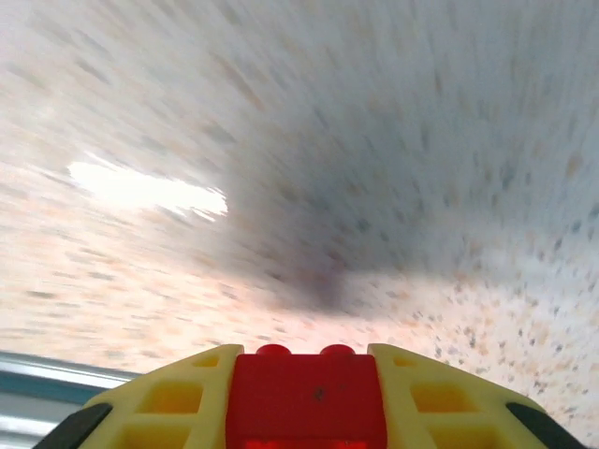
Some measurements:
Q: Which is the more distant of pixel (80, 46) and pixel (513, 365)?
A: pixel (513, 365)
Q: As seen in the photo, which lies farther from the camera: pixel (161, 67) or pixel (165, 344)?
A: pixel (165, 344)
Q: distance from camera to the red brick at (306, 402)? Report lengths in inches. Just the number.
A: 2.9
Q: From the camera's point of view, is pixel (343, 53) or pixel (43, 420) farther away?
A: pixel (43, 420)
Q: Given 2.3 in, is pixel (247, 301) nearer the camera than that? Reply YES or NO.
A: NO
